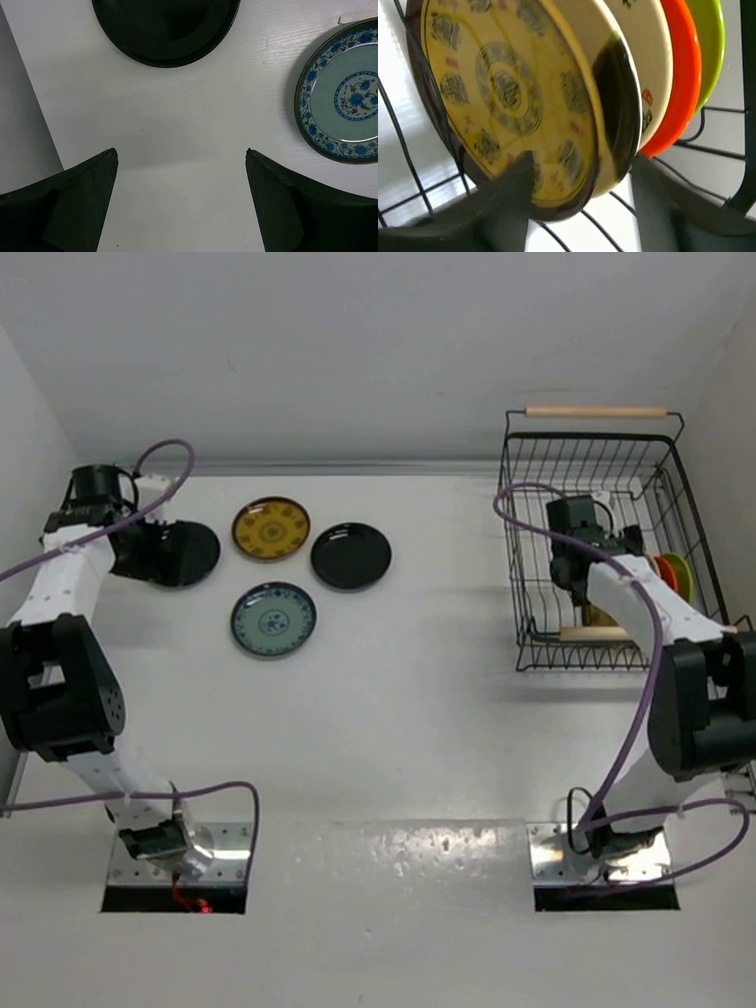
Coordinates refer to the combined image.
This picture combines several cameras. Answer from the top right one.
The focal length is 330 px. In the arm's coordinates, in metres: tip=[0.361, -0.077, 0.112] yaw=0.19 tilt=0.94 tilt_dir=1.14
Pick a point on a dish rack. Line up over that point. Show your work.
Dish rack: pixel (751, 55)
Going straight down, the gripper lands at: (573, 154)
Error right in the picture ≈ 0.130 m
Error up in the picture ≈ 0.046 m
Picture right, in the arm's axes = (cos(yaw), sin(yaw)) = (cos(0.19), sin(0.19)) = (0.982, 0.189)
Picture up, in the arm's axes = (-sin(yaw), cos(yaw)) = (-0.189, 0.982)
Move = error right · picture right + error up · picture up = 0.130 · (0.982, 0.189) + 0.046 · (-0.189, 0.982) = (0.119, 0.070) m
New position = tip + move = (0.361, -0.077) + (0.119, 0.070) = (0.480, -0.007) m
Length of the move = √(0.119² + 0.070²) = 0.138 m
Lined up before moving (within 0.02 m)? 0.138 ≥ 0.02, so no
